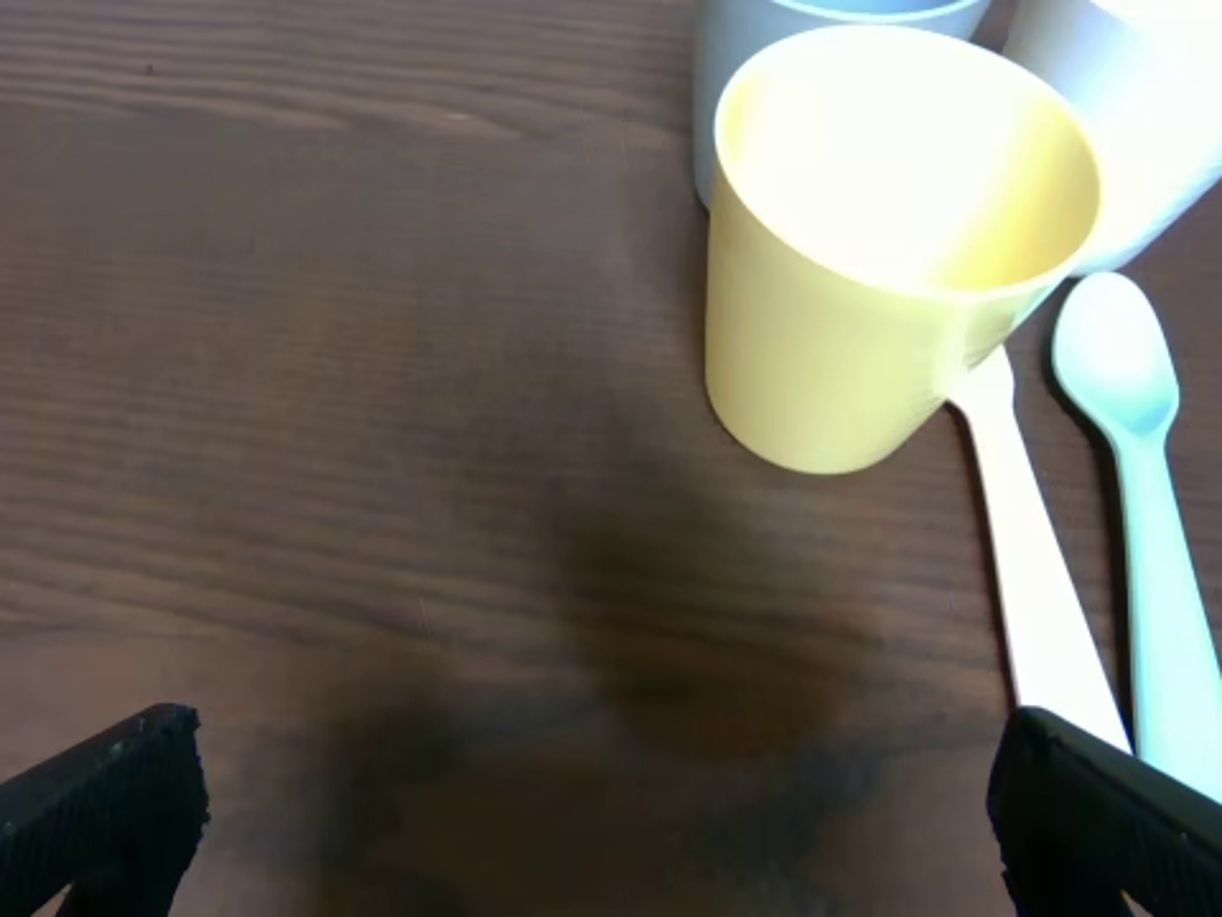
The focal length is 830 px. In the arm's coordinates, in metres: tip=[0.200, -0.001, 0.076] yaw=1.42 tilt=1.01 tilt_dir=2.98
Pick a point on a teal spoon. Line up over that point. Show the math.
Teal spoon: pixel (1116, 370)
Going straight down, the gripper lands at: (569, 848)
Gap right in the image ≈ 0.150 m
Gap up in the image ≈ 0.121 m
Image right, in the arm's axes = (cos(yaw), sin(yaw)) = (cos(1.42), sin(1.42)) = (0.150, 0.989)
Image up, in the arm's axes = (-sin(yaw), cos(yaw)) = (-0.989, 0.150)
Move = gap right × image right + gap up × image up = 0.150 × (0.150, 0.989) + 0.121 × (-0.989, 0.150) = (-0.097, 0.166) m
New position = tip + move = (0.200, -0.001) + (-0.097, 0.166) = (0.103, 0.165) m
Length of the move = √((-0.097)² + 0.166²) = 0.192 m
Already lined up (within 0.02 m)? 0.192 ≥ 0.02, so no
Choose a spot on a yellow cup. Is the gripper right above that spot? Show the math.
Yellow cup: pixel (905, 202)
Going straight down, the gripper lands at: (569, 848)
Gap right in the image ≈ 0.080 m
Gap up in the image ≈ 0.141 m
Image right, in the arm's axes = (cos(yaw), sin(yaw)) = (cos(1.42), sin(1.42)) = (0.150, 0.989)
Image up, in the arm's axes = (-sin(yaw), cos(yaw)) = (-0.989, 0.150)
Move = gap right × image right + gap up × image up = 0.080 × (0.150, 0.989) + 0.141 × (-0.989, 0.150) = (-0.127, 0.100) m
New position = tip + move = (0.200, -0.001) + (-0.127, 0.100) = (0.073, 0.099) m
Length of the move = √((-0.127)² + 0.100²) = 0.162 m
Lined up (within 0.02 m)? 0.162 ≥ 0.02, so no
